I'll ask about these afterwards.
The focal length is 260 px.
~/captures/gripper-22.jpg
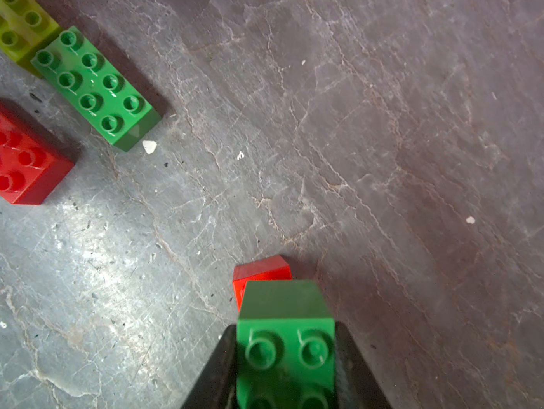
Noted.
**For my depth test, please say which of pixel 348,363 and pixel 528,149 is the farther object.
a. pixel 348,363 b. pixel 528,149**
b

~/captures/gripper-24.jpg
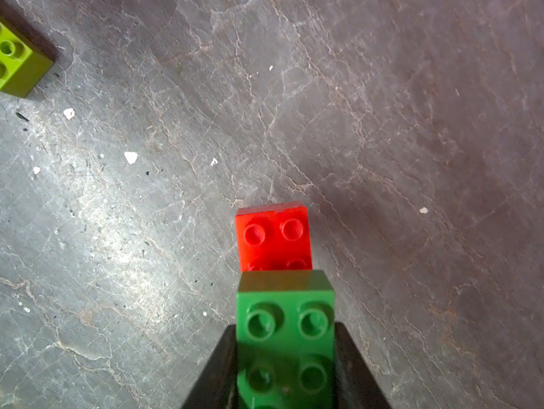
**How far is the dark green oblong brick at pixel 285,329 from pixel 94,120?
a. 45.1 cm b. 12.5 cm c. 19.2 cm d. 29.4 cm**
c

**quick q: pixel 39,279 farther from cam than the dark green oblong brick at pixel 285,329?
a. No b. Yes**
b

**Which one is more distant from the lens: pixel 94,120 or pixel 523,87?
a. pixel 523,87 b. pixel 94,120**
a

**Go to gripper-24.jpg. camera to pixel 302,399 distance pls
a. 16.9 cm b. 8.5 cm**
b

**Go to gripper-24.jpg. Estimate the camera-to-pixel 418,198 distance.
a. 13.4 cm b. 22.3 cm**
b

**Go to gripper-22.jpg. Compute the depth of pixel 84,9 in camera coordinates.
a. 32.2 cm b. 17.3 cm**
b

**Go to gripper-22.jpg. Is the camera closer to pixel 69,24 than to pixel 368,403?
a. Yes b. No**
b

